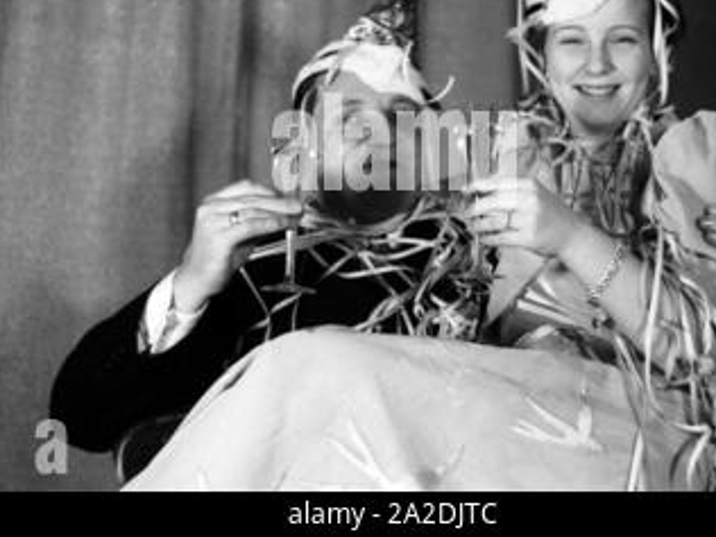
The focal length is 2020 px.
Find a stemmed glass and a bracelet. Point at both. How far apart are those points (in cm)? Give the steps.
Stemmed glass: pixel (472, 168), depth ≈ 264.8 cm
Bracelet: pixel (606, 284), depth ≈ 259.8 cm
Offset in the image plane ≈ 22.6 cm
Depth offset = 264.8 - 259.8 = 5.0 cm
Distance = √(offset in the image plane² + depth offset²) = √(22.6² + 5.0²) = 23.1 cm
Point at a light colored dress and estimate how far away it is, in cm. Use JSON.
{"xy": [504, 390], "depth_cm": 236.5}
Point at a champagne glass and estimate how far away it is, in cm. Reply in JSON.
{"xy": [300, 193], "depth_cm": 264.9}
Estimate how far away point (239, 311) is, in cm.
305.8
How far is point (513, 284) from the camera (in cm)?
283.8
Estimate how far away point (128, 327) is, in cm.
287.7
